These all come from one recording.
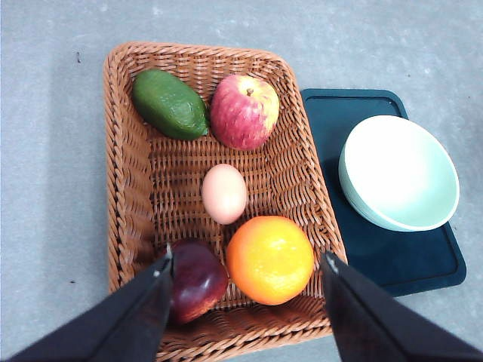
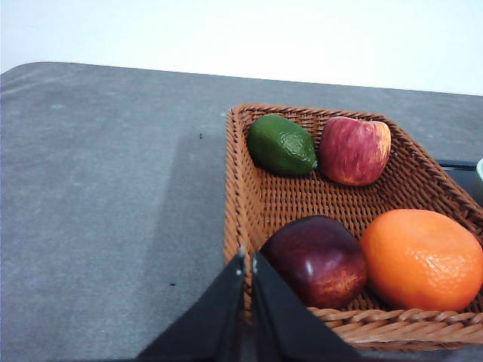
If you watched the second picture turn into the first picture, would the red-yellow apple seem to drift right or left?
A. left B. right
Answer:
A
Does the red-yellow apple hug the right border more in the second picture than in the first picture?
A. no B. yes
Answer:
B
